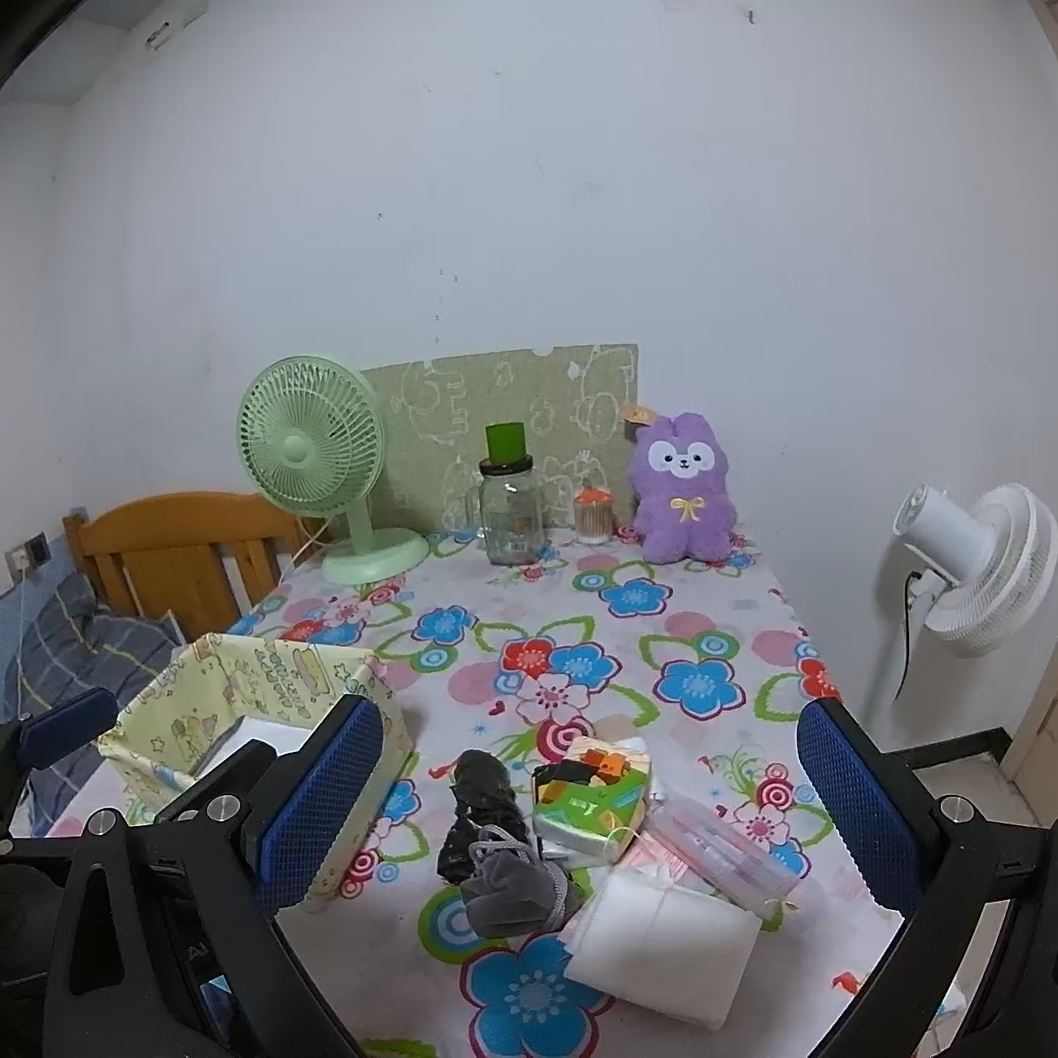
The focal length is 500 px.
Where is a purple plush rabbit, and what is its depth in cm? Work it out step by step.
Location: (680, 465)
Opposite edges: (638, 494), (725, 484)
Span in pixels = sqrt((725 - 638)**2 + (494 - 484)**2) = 88 px
True span ~ 12.2 cm
Depth = focal length * true span / span in pixels = 500 * 12.2 / 88 = 69.3 cm
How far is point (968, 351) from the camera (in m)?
0.644
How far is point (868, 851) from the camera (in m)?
0.071
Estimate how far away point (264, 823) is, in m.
0.061
